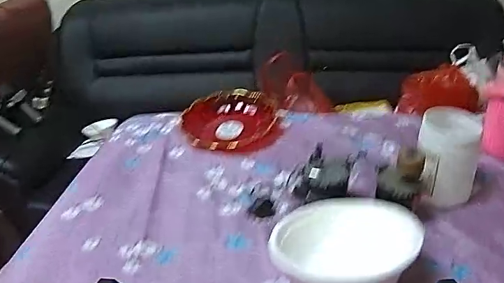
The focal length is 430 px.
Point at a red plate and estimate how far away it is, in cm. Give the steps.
Location: (237, 119)
Endpoints: (181, 120), (278, 120)
Size in the image = 278 - 181 = 97 px
Physical size: about 16.5 cm
Distance from the camera = focal length * physical size / size in the image = 430 * 16.5 / 97 = 73.1 cm
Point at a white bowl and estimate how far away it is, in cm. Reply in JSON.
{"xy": [346, 251], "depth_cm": 46.2}
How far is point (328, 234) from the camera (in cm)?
46.9
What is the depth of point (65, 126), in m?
1.41
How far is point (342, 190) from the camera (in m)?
0.52
